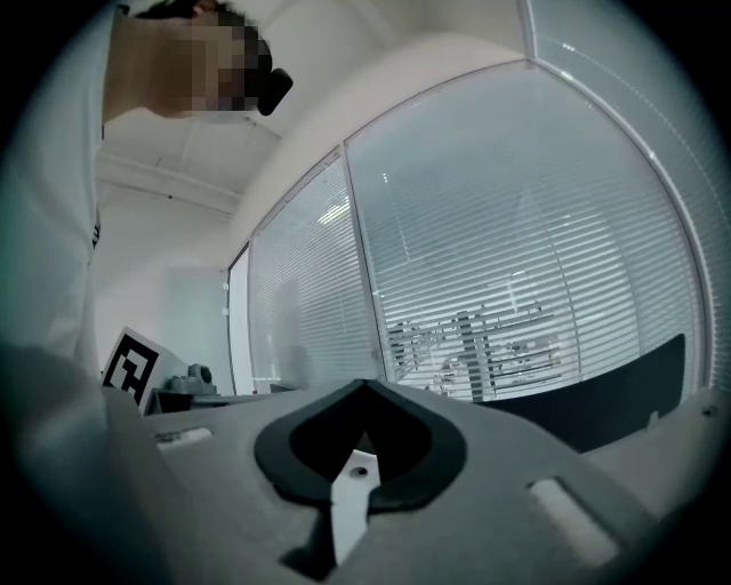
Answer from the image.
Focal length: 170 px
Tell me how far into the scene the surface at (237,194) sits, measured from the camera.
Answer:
~186.7 centimetres
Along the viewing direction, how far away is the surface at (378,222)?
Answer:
~64.3 centimetres
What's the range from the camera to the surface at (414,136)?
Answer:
~57.8 centimetres
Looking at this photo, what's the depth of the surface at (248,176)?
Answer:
~175.8 centimetres
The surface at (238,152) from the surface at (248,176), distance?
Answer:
~35.0 centimetres
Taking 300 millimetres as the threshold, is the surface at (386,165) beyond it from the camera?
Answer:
Yep
